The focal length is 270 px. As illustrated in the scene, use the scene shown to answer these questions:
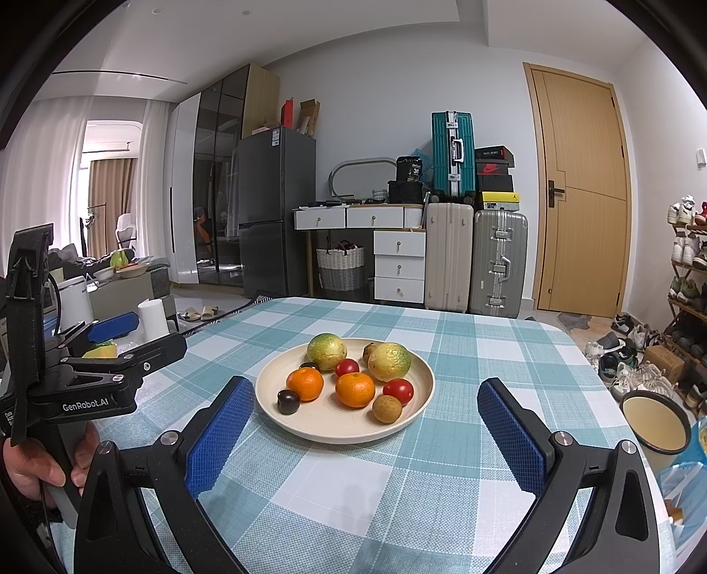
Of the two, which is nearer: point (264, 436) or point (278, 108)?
point (264, 436)

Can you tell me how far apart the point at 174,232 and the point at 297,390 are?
131.61 inches

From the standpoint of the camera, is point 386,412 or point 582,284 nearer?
point 386,412

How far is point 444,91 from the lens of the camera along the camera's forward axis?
1.653 metres

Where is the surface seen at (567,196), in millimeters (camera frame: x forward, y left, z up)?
(1586, -1592, 870)

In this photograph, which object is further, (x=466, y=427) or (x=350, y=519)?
(x=466, y=427)

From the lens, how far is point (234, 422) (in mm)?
78

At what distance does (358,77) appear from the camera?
1.835 meters

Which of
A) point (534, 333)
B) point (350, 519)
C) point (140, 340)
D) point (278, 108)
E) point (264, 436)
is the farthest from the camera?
point (278, 108)

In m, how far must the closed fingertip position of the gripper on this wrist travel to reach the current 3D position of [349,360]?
0.195

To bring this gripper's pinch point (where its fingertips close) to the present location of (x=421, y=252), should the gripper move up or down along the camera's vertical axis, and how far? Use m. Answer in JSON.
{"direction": "up", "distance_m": 0.377}

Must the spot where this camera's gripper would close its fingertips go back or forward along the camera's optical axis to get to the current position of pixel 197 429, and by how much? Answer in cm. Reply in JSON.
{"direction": "back", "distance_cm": 6.8}

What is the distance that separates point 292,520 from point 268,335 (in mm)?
355

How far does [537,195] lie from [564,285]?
2.495ft

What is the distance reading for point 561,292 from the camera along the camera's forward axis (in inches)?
71.68

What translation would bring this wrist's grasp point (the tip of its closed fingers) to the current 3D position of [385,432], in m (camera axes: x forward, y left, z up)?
(0.079, -0.015, -0.069)

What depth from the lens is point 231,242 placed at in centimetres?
232.8

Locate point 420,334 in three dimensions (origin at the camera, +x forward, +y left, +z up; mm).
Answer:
(463, -93, -50)

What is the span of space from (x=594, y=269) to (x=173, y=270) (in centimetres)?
442.8

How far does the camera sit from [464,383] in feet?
1.034

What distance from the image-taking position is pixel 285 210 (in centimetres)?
193.4

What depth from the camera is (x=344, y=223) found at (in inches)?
70.69

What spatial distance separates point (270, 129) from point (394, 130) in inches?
40.05

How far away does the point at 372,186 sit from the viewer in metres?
2.073

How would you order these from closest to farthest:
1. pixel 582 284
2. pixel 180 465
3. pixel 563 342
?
pixel 180 465 → pixel 563 342 → pixel 582 284

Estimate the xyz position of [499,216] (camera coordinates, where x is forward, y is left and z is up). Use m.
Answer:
(1.429, -0.800, 0.536)

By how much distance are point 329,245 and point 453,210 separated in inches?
42.06
